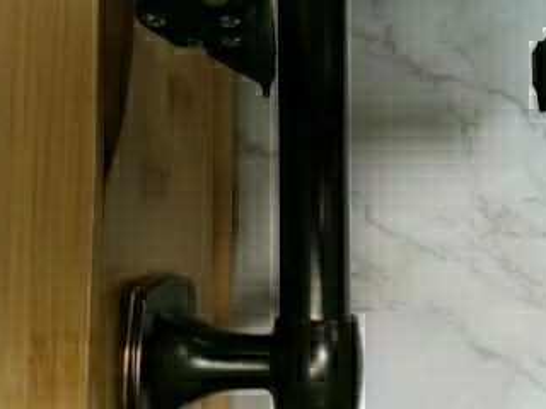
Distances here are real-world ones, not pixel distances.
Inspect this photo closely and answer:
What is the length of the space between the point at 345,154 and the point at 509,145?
11.1 centimetres

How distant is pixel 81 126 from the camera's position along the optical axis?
0.404ft

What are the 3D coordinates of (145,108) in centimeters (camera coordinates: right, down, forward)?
(-3.8, -2.9, 15.9)

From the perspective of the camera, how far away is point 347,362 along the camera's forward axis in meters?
0.15

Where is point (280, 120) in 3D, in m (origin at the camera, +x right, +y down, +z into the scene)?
(0.002, -0.026, 0.161)

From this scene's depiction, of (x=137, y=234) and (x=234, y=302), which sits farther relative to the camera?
(x=234, y=302)

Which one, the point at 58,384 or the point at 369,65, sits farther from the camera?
the point at 369,65

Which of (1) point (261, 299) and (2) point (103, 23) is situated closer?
(2) point (103, 23)

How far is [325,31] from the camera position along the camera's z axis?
0.16m

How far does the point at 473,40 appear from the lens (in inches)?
9.34

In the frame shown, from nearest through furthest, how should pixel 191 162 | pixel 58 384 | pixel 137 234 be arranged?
pixel 58 384, pixel 137 234, pixel 191 162

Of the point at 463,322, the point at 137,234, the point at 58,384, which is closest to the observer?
the point at 58,384

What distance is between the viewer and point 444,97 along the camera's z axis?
0.781 ft

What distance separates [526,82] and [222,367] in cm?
18.3

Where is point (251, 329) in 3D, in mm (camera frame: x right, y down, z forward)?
(-10, 59, 248)

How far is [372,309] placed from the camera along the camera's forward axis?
0.24 metres

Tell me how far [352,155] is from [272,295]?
0.08m

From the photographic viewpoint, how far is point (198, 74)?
8.07 inches

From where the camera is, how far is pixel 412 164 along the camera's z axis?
0.784 ft

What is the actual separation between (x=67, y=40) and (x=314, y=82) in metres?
0.07

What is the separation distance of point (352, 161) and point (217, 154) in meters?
0.06

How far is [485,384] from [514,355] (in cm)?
1.8

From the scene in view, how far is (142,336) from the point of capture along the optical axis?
0.468ft
